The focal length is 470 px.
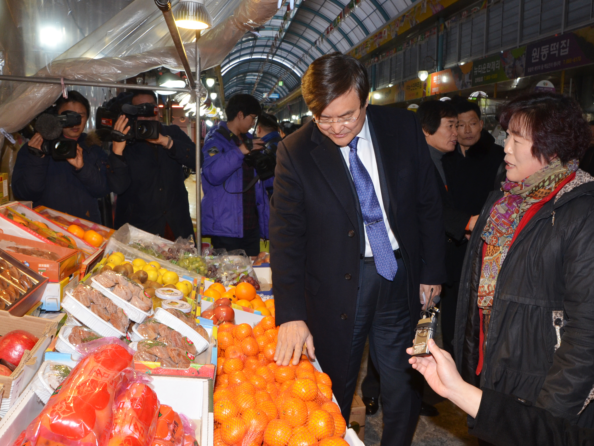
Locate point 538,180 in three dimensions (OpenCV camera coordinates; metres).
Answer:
(0.84, -0.15, 1.60)

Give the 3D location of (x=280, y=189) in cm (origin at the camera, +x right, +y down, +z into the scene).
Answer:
(-7, -14, 196)

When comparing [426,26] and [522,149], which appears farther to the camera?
[426,26]

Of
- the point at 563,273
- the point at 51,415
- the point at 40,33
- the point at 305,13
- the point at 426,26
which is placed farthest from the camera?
the point at 305,13

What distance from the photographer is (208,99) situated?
35.7 feet

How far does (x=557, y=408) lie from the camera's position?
54.0 inches

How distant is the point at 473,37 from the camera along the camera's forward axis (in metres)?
10.2

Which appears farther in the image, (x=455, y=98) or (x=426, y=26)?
(x=426, y=26)

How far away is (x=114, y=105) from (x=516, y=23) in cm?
806

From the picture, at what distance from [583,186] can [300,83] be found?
33215 mm

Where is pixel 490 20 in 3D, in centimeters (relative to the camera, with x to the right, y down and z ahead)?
(403, -422, 957)

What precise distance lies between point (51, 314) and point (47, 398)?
820mm

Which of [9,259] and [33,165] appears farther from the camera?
[33,165]

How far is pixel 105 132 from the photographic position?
336 cm

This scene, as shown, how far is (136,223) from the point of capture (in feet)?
12.3

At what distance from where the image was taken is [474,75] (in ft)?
31.9

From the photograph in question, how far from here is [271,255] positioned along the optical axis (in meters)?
2.00

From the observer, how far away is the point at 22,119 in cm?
316

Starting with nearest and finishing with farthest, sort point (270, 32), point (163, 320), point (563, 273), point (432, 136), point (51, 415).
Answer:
point (51, 415) < point (563, 273) < point (163, 320) < point (432, 136) < point (270, 32)

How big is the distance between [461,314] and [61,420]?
59.1 inches

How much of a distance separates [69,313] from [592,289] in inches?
69.9

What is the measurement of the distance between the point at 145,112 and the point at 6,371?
237 centimetres

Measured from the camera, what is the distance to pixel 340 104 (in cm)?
170
